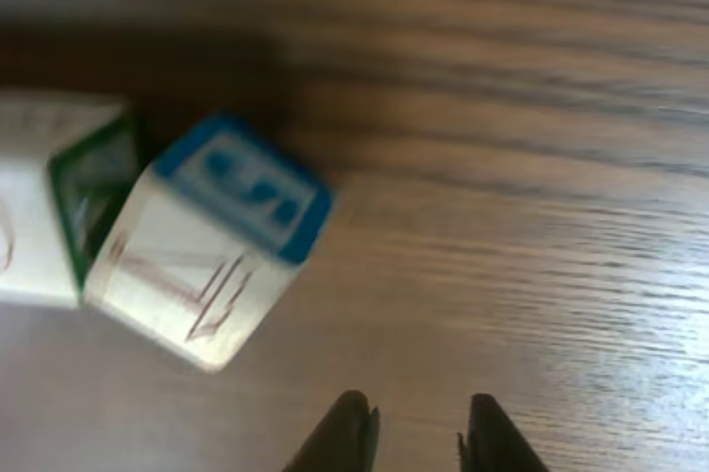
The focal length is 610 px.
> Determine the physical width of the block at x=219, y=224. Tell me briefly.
Approximately 2.9 centimeters.
